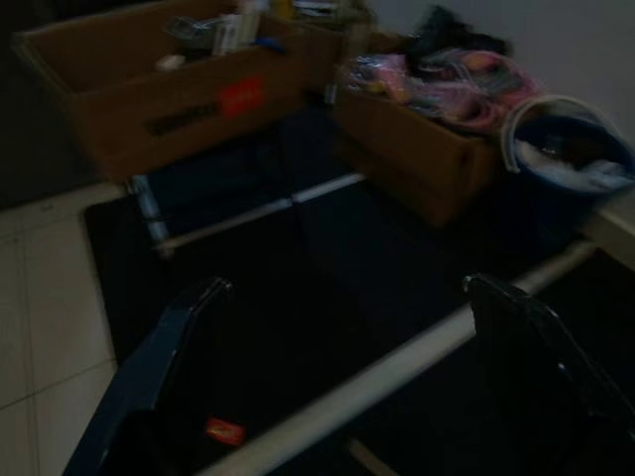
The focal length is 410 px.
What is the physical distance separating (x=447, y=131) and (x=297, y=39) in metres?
0.428

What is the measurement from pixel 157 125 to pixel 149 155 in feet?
0.196

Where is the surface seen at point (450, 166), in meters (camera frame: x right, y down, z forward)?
(0.323, -0.176, 1.021)

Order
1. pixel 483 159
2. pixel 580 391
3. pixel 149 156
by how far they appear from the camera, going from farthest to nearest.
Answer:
pixel 483 159 → pixel 149 156 → pixel 580 391

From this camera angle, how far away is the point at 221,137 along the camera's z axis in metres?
0.826

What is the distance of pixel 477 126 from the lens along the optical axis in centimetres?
101.9

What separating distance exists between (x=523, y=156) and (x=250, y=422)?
36.21 inches

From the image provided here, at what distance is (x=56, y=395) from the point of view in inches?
34.39

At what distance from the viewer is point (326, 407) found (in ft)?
2.782

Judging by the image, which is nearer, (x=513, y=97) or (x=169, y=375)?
(x=169, y=375)

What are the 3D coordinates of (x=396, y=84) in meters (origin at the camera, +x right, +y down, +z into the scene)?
(0.193, -0.395, 1.056)

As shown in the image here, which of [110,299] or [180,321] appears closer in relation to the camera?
[180,321]

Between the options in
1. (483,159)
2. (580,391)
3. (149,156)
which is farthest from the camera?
(483,159)

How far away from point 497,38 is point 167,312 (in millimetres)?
1391

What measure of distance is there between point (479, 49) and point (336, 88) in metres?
0.429

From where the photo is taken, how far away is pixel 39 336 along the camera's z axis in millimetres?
963

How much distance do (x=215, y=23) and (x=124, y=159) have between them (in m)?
0.340

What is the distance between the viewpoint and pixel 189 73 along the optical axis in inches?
27.28

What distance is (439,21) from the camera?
121.9 centimetres

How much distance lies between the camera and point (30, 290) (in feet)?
3.441

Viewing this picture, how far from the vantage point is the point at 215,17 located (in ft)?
3.149

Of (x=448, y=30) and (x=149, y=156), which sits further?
(x=448, y=30)

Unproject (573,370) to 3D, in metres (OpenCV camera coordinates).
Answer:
(0.043, 0.023, 0.069)
